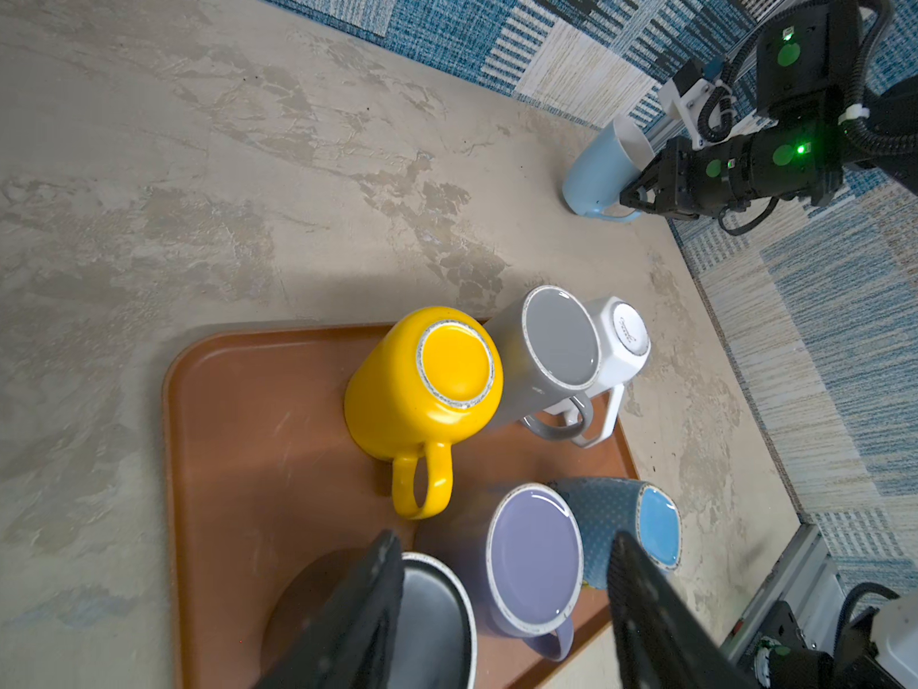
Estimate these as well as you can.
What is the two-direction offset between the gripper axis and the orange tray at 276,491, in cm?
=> The gripper should go 14.2 centimetres left and 10.2 centimetres down.
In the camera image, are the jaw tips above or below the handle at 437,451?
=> The jaw tips appear below the handle at 437,451 in the camera image.
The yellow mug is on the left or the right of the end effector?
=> Going by the photo, left.
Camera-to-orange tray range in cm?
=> Roughly 23.9 centimetres from the viewpoint.
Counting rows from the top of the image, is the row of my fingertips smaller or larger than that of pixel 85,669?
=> The row number is smaller for the fingertips.
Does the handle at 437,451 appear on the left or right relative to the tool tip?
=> Left, as far as I can tell.
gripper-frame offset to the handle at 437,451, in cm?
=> In the gripper frame, the offset from the fingertips to the handle at 437,451 is 4.0 centimetres left, 6.9 centimetres down and 11.0 centimetres forward.
